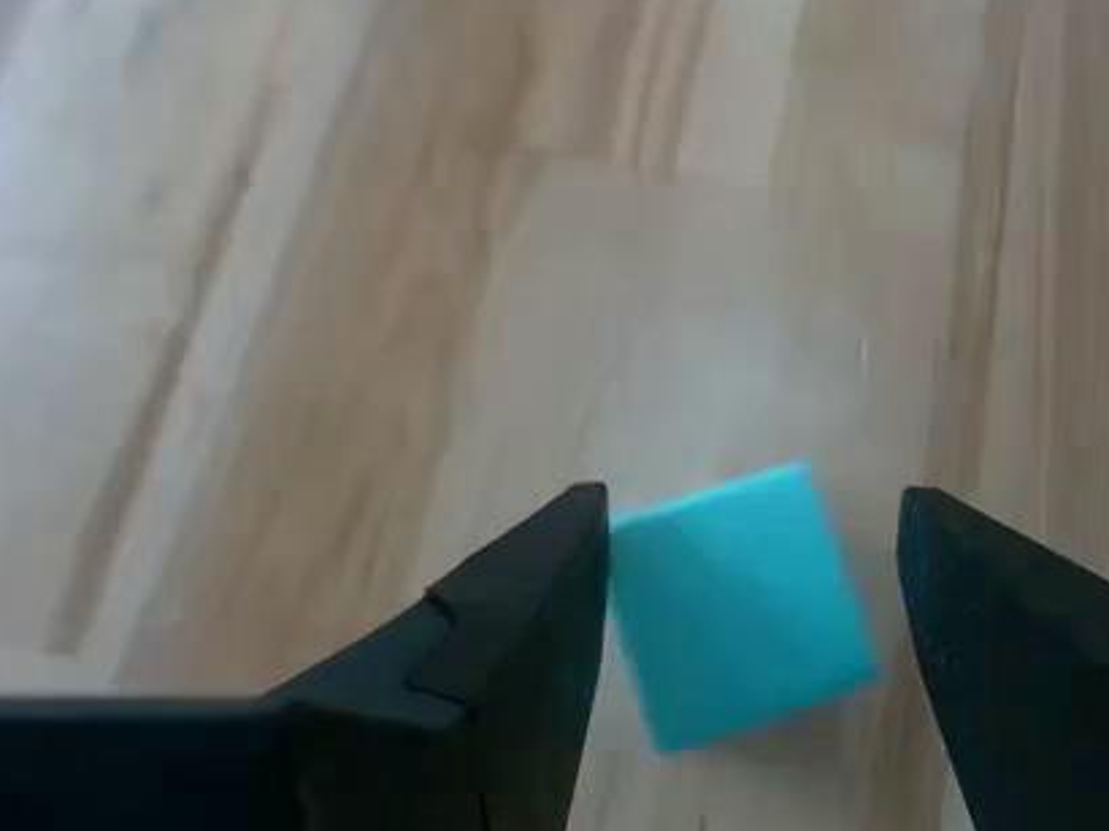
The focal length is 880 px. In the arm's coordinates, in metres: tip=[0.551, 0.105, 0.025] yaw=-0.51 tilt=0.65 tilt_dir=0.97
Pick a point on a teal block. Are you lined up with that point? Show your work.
Teal block: pixel (742, 610)
Going straight down, the gripper lands at: (764, 535)
Offset right in the picture ≈ -0.003 m
Offset up in the picture ≈ -0.010 m
Picture right, in the arm's axes = (cos(yaw), sin(yaw)) = (cos(-0.51), sin(-0.51)) = (0.873, -0.488)
Picture up, in the arm's axes = (-sin(yaw), cos(yaw)) = (0.488, 0.873)
Move = offset right · picture right + offset up · picture up = -0.003 · (0.873, -0.488) + (-0.010) · (0.488, 0.873) = (-0.007, -0.007) m
New position = tip + move = (0.551, 0.105) + (-0.007, -0.007) = (0.544, 0.098) m
Distance to move = √((-0.007)² + (-0.007)²) = 0.010 m
Lined up (within 0.02 m)? 0.010 < 0.02, so yes
